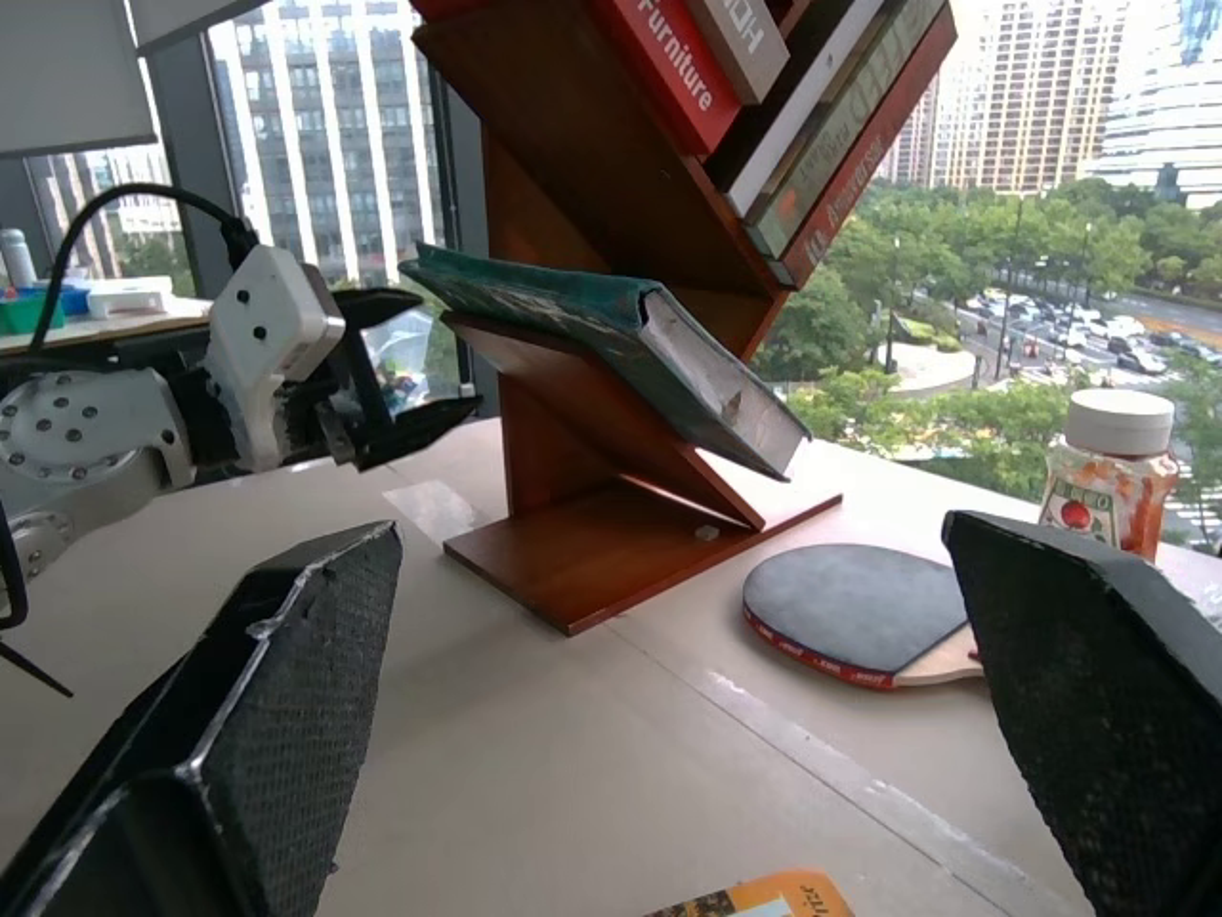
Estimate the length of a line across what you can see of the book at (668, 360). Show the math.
Physical size ≈ 20.0 cm
Edge pixels: (490, 260), (807, 438)
Apparent size = √((807 - 490)² + (438 - 260)²) = 364 px
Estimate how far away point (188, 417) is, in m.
0.324
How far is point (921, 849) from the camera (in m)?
0.290
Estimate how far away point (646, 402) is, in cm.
43.3
